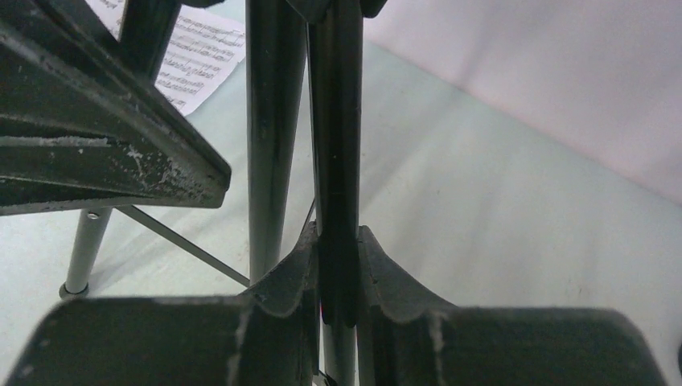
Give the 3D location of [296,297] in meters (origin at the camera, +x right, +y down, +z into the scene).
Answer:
(-0.011, 0.023, 0.077)

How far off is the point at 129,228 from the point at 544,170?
20.45 inches

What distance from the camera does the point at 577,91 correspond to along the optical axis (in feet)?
1.614

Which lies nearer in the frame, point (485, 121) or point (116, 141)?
point (116, 141)

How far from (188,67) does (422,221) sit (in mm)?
371

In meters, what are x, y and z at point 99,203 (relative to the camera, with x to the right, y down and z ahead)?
(-0.077, 0.003, 0.108)

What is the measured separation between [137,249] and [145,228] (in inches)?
0.86

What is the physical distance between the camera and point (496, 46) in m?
0.513

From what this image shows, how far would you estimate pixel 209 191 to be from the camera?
0.385ft

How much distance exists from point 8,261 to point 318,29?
0.350m

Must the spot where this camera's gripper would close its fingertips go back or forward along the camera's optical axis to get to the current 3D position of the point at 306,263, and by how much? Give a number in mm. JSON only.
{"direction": "back", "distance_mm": 49}

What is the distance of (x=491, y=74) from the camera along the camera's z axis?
53.9 centimetres

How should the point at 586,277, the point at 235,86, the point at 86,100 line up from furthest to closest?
the point at 235,86
the point at 586,277
the point at 86,100

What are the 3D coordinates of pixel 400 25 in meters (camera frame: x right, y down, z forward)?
(0.094, -0.276, 0.568)

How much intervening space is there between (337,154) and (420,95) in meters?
0.488

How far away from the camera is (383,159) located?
443mm

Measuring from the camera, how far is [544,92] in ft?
1.691

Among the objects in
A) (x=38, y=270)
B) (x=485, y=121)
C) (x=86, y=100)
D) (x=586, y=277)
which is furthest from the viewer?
(x=485, y=121)

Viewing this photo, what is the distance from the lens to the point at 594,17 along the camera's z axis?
43.6 centimetres

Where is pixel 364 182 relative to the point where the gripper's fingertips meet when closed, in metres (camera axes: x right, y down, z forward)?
(0.026, -0.030, 0.263)

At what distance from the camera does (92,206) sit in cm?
10.8

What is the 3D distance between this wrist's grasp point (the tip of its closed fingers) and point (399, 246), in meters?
0.231

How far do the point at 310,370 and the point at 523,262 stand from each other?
382 millimetres

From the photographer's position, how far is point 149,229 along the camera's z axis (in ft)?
1.063

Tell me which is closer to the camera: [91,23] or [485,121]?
[91,23]

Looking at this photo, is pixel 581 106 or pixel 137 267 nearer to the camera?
pixel 137 267

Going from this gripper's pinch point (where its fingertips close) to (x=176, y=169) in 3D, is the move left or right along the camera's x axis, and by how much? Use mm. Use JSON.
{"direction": "left", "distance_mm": 51}
